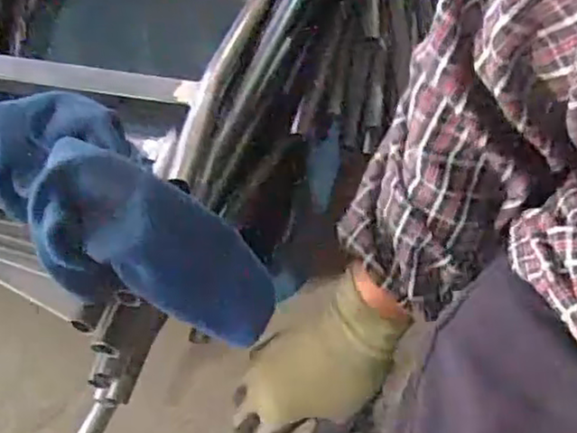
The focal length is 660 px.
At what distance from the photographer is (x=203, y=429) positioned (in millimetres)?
755

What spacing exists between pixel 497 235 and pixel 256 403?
223 mm

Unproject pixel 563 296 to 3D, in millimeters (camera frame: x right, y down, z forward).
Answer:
(132, 39, 335)

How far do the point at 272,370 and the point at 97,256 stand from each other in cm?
21.0

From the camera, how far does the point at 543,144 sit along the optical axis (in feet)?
1.15

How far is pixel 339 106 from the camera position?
0.68m

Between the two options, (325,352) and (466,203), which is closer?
(466,203)

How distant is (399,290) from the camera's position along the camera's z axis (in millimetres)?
438

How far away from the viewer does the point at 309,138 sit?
67.1 centimetres

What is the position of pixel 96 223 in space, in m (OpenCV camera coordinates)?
(-0.108, 0.004, 0.366)

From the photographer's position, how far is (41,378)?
764mm

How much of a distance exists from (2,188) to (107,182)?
0.392 feet

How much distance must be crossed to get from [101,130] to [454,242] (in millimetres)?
232

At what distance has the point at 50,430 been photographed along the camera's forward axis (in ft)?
2.44

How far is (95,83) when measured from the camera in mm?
492

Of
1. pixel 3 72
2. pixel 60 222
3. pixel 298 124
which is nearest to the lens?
pixel 60 222

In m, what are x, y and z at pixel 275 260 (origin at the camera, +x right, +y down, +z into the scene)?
(-0.013, 0.044, 0.664)

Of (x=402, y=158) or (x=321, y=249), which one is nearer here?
(x=402, y=158)

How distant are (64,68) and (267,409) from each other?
0.30 metres

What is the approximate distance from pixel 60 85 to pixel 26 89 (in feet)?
0.09

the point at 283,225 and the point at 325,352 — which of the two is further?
the point at 283,225

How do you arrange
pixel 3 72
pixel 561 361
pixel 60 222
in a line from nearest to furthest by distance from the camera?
pixel 561 361 < pixel 60 222 < pixel 3 72

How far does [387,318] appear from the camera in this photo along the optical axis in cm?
46.9
